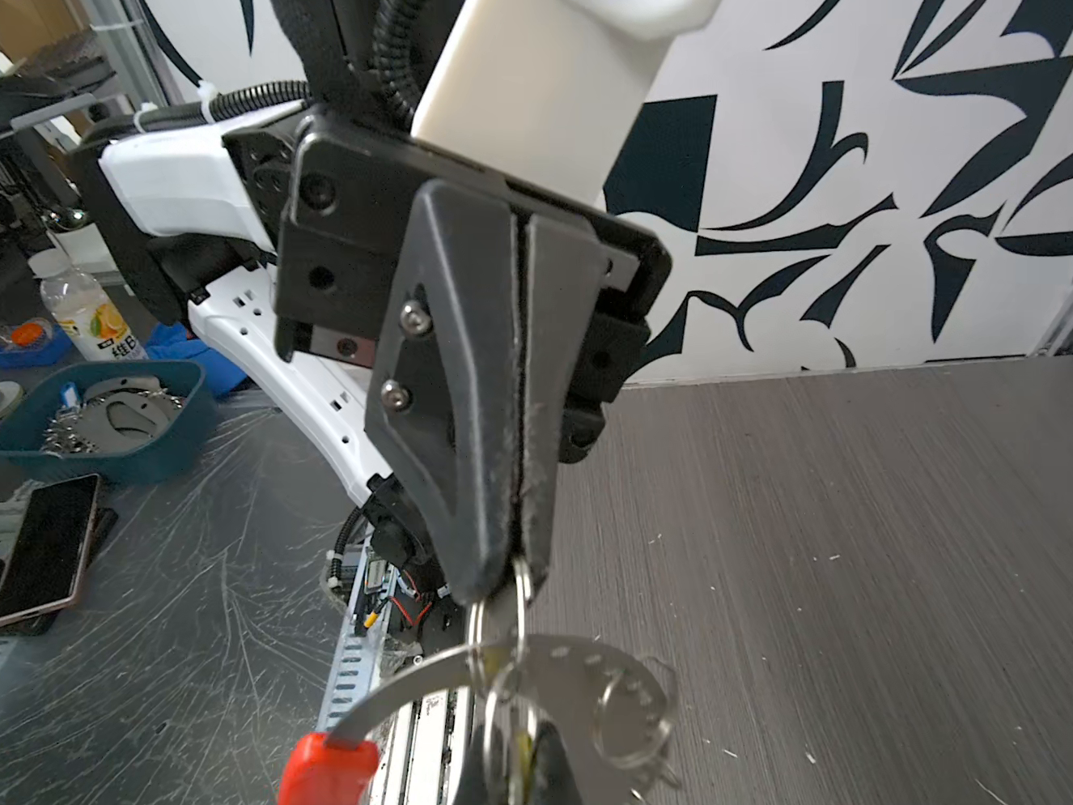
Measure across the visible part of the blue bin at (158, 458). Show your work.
Physical span ≈ 25.6 cm
Opposite edges: (0, 421), (215, 421)
Span in the image = 215 − 0 = 215 px
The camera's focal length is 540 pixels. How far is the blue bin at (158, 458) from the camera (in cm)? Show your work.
Distance from the camera = focal length × physical span / span in the image = 540 × 25.6 / 215 = 64.3 cm
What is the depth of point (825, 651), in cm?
45.4
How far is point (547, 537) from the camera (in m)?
0.092
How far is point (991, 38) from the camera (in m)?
0.501
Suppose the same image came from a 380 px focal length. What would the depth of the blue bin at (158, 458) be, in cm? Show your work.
Distance from the camera = focal length × physical span / span in the image = 380 × 25.6 / 215 = 45.2 cm
